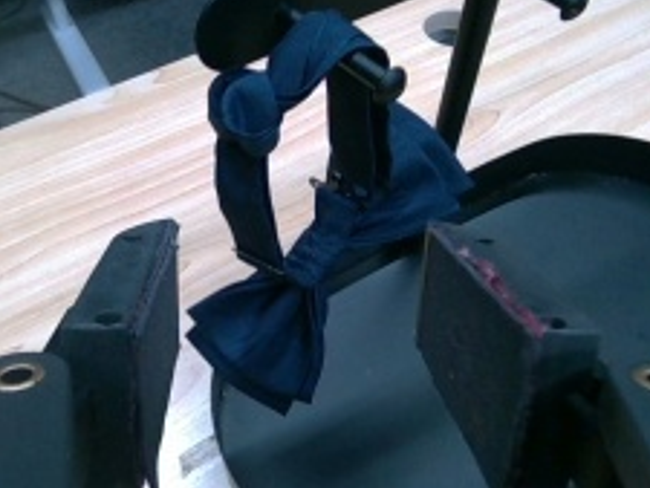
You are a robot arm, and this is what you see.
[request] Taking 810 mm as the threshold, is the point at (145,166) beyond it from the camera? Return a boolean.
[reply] False
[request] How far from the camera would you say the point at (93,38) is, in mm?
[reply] 1502 mm.
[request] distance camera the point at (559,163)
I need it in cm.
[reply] 38.0 cm.
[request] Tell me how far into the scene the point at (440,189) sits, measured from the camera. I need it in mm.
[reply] 229 mm.
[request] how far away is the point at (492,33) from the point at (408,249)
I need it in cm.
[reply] 22.6 cm.
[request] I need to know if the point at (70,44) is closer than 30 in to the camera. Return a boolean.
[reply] False
